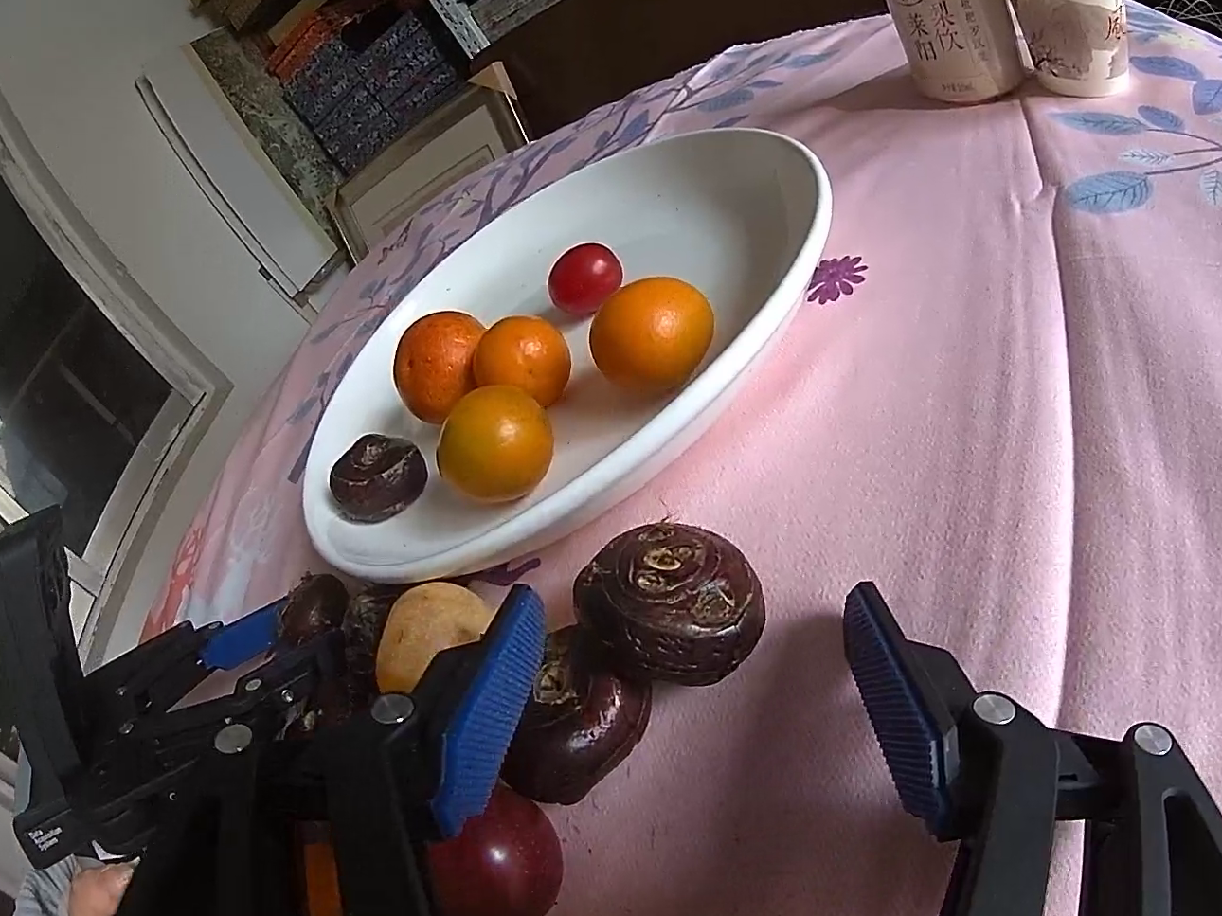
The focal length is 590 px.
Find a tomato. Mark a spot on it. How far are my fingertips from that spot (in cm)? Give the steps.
Where the fingertips would meet: pixel (701, 606), depth: about 12.9 cm
Tomato: pixel (584, 277), depth: about 22.7 cm
Forward = object depth - fingertip depth = 22.7 - 12.9 = 9.8 cm
Right of the fingertips: about -4.6 cm
Down from the fingertips: about -10.5 cm
Distance = sqrt(forward^2 + right^2 + down^2) = sqrt(9.8^2 + (-4.6)^2 + (-10.5)^2) = 15.1 cm
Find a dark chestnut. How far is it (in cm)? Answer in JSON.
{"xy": [673, 601], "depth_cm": 11.5}
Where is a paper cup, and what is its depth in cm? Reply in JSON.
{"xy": [1073, 33], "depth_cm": 17.4}
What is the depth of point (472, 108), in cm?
102.4
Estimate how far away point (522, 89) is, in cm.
102.8
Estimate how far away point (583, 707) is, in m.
0.117
